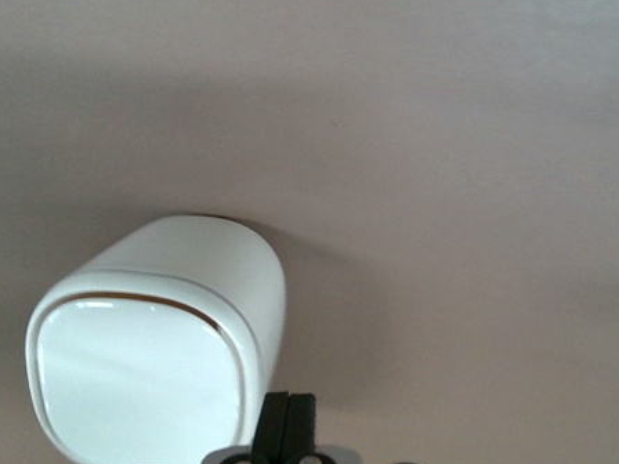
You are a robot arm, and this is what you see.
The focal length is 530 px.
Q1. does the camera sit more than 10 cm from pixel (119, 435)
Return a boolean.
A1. True

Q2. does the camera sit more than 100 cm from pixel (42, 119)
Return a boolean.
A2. False

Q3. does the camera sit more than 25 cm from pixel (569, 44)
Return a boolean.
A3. True

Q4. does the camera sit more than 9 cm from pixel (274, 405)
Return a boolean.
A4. True

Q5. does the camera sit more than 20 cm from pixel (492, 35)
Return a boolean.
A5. True

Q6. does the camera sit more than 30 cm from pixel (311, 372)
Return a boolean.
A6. True

